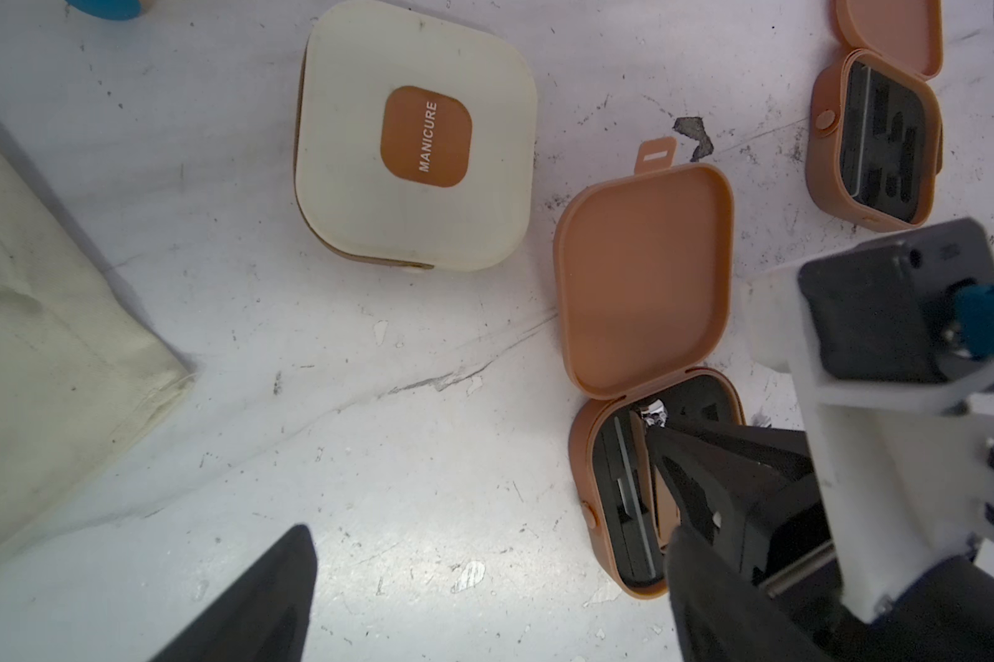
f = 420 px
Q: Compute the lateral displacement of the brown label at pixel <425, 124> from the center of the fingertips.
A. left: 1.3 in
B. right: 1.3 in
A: A
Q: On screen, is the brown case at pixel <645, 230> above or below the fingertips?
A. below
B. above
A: B
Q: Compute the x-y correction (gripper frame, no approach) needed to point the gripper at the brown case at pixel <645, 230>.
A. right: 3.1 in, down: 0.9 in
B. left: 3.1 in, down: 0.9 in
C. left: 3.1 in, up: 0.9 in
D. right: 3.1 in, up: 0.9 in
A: D
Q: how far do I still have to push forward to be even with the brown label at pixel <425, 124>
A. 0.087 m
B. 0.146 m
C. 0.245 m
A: B
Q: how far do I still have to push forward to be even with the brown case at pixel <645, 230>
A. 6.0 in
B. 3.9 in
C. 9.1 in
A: A
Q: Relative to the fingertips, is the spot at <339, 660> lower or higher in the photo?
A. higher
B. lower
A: B
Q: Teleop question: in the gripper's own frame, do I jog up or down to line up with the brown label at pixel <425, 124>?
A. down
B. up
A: B
